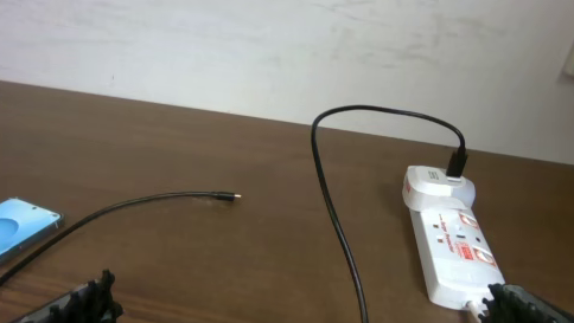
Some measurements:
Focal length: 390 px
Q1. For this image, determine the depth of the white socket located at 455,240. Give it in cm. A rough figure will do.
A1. Approx. 35 cm.

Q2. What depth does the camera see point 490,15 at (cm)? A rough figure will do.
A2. Approx. 52 cm.

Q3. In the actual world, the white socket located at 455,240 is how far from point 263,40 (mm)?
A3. Approx. 392 mm.

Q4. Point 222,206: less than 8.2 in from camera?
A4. No.

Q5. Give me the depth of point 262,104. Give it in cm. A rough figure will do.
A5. Approx. 63 cm.

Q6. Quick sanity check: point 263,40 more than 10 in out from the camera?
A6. Yes.

